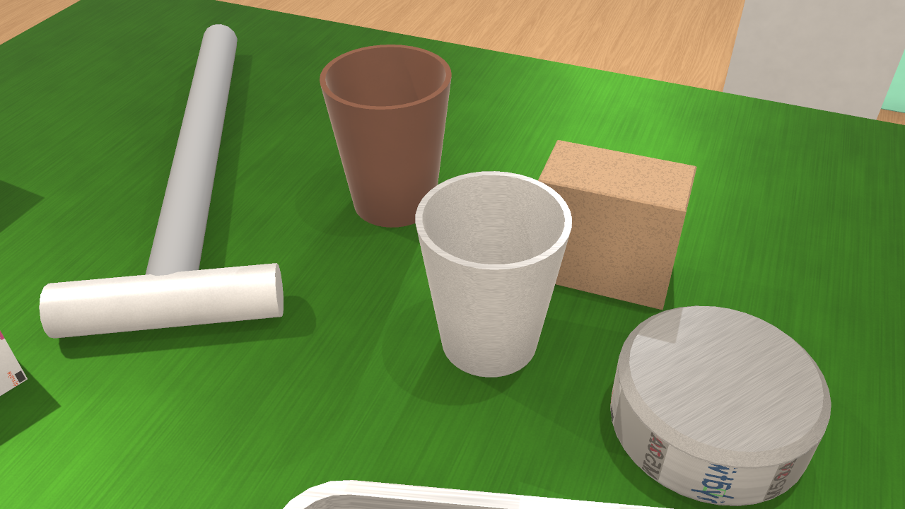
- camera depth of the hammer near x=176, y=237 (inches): 16
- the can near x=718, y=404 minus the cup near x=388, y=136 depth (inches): -4
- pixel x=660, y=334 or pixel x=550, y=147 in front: pixel x=660, y=334
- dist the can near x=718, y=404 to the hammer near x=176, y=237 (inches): 11
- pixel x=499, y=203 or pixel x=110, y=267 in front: pixel x=499, y=203
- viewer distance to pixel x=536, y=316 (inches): 14
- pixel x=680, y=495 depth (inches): 13
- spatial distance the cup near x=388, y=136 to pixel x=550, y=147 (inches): 6
